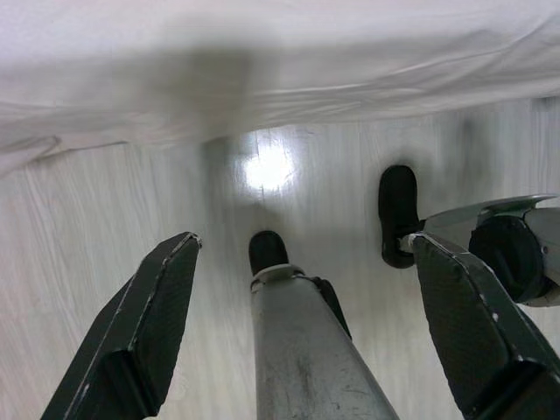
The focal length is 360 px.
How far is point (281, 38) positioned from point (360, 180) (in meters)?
0.455

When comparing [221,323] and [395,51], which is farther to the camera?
[221,323]

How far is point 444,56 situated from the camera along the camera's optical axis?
31.3cm

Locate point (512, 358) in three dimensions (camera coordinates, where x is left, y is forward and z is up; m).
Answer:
(-0.043, 0.066, -0.028)

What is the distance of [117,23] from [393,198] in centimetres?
50.6

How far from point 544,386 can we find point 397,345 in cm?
74.2

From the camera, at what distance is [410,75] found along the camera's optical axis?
346 mm

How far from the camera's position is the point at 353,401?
0.508 feet

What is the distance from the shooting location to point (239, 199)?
0.673 meters

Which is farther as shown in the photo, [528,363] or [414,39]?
[414,39]

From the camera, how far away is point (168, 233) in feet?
2.184

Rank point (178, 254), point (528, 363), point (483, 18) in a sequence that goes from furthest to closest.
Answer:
point (483, 18)
point (178, 254)
point (528, 363)

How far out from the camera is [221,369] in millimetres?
721

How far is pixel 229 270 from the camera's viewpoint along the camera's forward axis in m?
0.691

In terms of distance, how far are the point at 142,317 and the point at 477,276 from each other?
74 mm

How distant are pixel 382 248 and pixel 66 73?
557 millimetres

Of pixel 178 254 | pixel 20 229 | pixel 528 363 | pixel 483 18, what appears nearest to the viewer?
pixel 528 363

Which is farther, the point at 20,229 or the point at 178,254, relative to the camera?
the point at 20,229

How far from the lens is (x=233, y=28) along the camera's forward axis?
252 millimetres

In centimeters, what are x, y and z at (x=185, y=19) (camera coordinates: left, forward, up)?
(6.6, 24.4, 12.8)

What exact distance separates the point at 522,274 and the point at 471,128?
1.421 ft

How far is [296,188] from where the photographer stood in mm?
678

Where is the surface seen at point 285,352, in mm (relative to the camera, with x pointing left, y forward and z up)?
(-2, 197, -80)
